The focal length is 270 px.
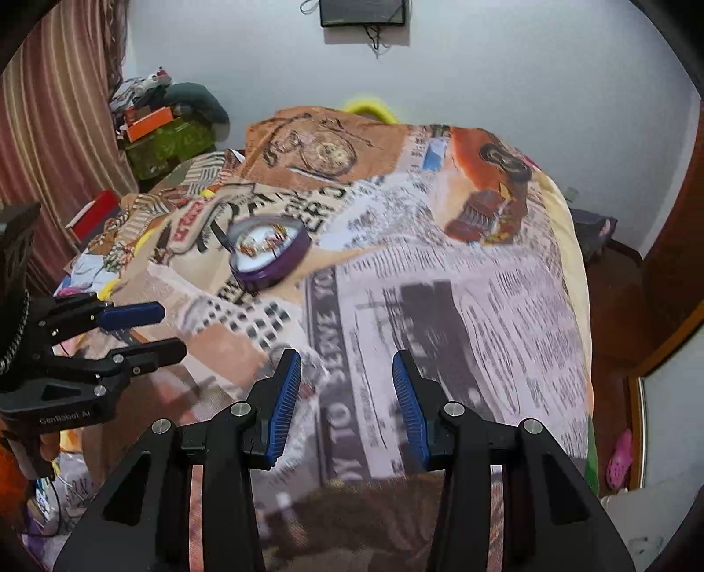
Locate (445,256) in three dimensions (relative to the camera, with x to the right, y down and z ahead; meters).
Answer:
(0.113, -0.039, 0.284)

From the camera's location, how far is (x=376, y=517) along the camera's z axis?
0.11 meters

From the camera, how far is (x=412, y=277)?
0.834 feet

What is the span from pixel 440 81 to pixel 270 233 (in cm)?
124.9

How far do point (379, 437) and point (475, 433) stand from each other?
4.14 inches

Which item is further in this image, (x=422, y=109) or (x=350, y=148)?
(x=422, y=109)

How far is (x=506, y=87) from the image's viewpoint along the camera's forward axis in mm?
836

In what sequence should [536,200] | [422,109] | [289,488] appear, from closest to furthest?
[289,488] < [536,200] < [422,109]

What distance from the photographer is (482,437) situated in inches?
2.44

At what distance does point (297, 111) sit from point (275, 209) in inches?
17.35

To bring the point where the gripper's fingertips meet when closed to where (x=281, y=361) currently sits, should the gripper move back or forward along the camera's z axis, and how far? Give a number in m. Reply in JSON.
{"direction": "back", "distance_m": 0.020}

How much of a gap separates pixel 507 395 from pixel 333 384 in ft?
0.47

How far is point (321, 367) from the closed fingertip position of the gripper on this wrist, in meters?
0.07

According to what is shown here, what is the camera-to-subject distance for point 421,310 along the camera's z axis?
23.6 cm

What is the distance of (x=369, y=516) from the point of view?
0.11 metres

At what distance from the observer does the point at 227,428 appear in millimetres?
67

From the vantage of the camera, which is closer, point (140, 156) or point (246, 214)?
point (246, 214)

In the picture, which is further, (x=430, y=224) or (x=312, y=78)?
(x=312, y=78)

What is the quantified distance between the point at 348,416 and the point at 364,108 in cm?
141.1

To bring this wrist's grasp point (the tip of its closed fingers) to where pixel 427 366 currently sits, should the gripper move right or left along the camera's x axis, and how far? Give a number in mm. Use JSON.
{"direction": "right", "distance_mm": 64}

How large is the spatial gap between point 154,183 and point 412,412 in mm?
1915

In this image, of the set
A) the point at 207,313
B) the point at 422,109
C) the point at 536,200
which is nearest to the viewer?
the point at 207,313

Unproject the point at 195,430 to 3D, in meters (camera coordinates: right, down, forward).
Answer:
(-0.047, 0.044, 0.069)

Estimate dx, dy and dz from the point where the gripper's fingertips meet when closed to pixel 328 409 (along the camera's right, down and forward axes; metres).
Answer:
(-0.011, 0.042, 0.040)

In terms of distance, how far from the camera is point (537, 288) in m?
0.26

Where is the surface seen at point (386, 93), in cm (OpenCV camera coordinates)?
(21.8, -98.4, 107.9)

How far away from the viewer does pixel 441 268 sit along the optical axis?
26.7 cm
